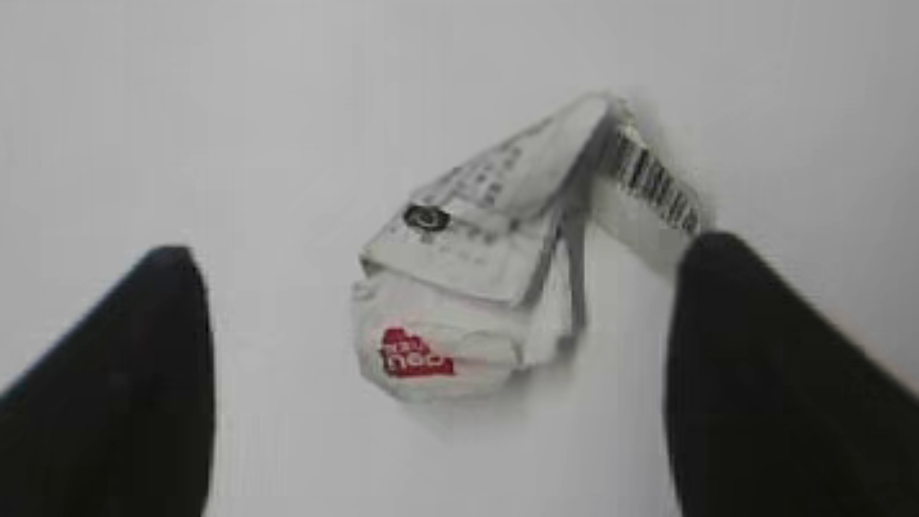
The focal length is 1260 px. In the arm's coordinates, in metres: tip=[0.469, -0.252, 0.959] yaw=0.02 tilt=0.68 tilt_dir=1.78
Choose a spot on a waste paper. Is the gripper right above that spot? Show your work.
Waste paper: at (505, 240)
Going straight down, the gripper lands at: (541, 368)
Error right in the picture ≈ -0.005 m
Error up in the picture ≈ 0.026 m
Picture right, in the arm's axes = (cos(yaw), sin(yaw)) = (cos(0.02), sin(0.02)) = (1.000, 0.020)
Picture up, in the arm's axes = (-sin(yaw), cos(yaw)) = (-0.020, 1.000)
Move = error right · picture right + error up · picture up = -0.005 · (1.000, 0.020) + 0.026 · (-0.020, 1.000) = (-0.006, 0.026) m
Target = tip + move = (0.469, -0.252) + (-0.006, 0.026) = (0.463, -0.226) m
Distance to move = √((-0.006)² + 0.026²) = 0.027 m
Lined up (within 0.02 m)? 0.027 ≥ 0.02, so no
